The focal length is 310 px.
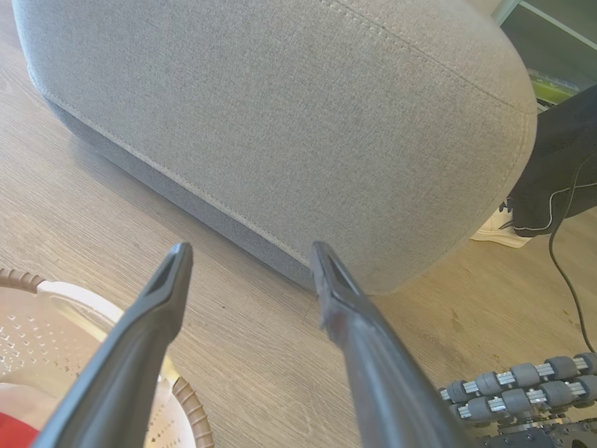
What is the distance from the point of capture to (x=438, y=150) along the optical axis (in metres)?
0.241

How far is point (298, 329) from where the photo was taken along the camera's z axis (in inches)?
16.92

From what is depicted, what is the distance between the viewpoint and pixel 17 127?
16.76 inches

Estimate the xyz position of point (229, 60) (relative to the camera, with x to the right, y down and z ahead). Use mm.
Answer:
(-57, -136, 243)

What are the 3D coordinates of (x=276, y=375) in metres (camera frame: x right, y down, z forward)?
(-0.028, 0.185, 0.377)

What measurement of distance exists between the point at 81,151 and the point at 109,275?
0.234 metres

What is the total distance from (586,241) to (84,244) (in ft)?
4.552

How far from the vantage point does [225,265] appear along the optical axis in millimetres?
440

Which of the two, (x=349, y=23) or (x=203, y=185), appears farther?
(x=203, y=185)

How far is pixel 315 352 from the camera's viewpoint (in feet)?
1.376

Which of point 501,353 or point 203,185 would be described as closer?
point 203,185

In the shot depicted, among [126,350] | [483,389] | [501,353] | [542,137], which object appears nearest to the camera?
[126,350]

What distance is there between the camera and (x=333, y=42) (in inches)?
8.78

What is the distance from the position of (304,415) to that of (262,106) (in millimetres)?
344

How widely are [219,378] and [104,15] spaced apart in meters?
0.395

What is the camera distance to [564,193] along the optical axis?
68.3cm

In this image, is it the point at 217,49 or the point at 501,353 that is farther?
the point at 501,353

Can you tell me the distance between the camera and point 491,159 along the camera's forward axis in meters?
0.247

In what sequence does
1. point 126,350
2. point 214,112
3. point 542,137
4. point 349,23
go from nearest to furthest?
point 126,350 < point 349,23 < point 214,112 < point 542,137

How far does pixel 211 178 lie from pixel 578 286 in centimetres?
99.0

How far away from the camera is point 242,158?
293 millimetres

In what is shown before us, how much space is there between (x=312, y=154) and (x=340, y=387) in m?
0.308

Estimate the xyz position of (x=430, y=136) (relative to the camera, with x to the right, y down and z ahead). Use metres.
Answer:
(0.097, -0.065, 0.237)
